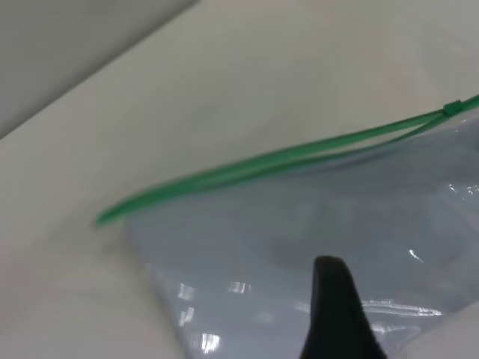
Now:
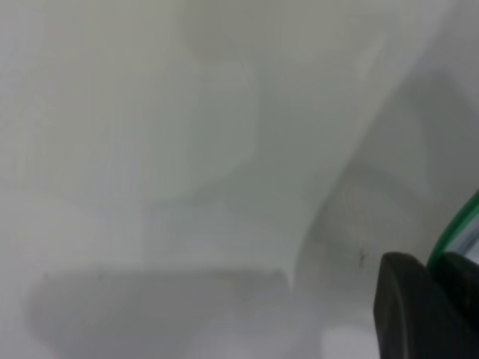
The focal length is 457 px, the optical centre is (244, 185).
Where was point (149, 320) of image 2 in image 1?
[100, 310]
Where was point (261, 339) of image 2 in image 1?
[147, 334]
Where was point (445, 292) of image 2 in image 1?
on the gripper
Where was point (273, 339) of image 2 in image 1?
[153, 336]
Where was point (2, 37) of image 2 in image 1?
[81, 177]
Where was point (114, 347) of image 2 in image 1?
[81, 317]
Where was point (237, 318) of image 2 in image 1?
[139, 321]
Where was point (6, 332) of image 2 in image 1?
[40, 296]
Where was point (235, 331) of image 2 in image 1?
[136, 326]
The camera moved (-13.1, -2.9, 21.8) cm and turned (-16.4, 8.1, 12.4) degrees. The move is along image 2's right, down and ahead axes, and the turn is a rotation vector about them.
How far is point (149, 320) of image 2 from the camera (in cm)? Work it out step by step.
Match in image 1: (100, 310)
Lens distortion: small
Corrected for the turn = (100, 310) rotated by (16.4, -8.1, -12.4) degrees = (51, 215)
Shift in y = 215 - 320 = -105 px
Pixels from centre = 215 - 185 = 30 px
Depth = (focal length * move down - pixels from centre * move ahead) / shift = (457 * (-2.9) - 30 * 21.8) / (-105) = (-1325.3 - 654) / (-105) = -1979.3 / (-105) = 18.9 cm
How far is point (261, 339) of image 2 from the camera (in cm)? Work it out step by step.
Match in image 1: (147, 334)
Lens distortion: small
Corrected for the turn = (147, 334) rotated by (16.4, -8.1, -12.4) degrees = (105, 225)
Shift in x = 105 - 261 = -156 px
Pixels from centre = 105 - 244 = -139 px
Depth = (focal length * move right - pixels from centre * move ahead) / shift = (457 * (-13.1) - (-139) * 21.8) / (-156) = (-5986.7 - (-3030.2)) / (-156) = -2956.5 / (-156) = 19.0 cm
